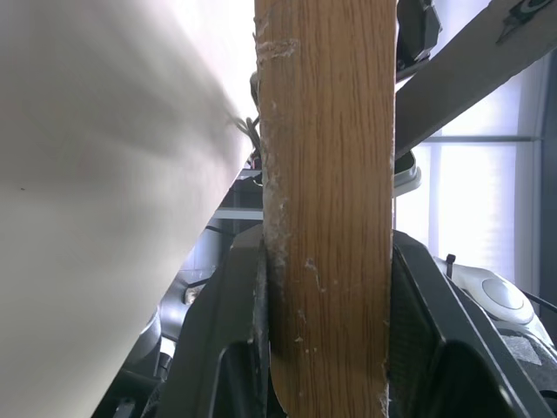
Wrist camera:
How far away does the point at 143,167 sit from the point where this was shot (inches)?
5.7 inches
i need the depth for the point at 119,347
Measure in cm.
13.4 centimeters
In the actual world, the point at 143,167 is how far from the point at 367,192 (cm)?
10.8 centimeters
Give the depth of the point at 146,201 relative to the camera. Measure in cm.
14.8 centimeters
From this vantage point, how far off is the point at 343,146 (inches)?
2.7 inches
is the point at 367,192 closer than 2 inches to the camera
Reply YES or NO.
NO
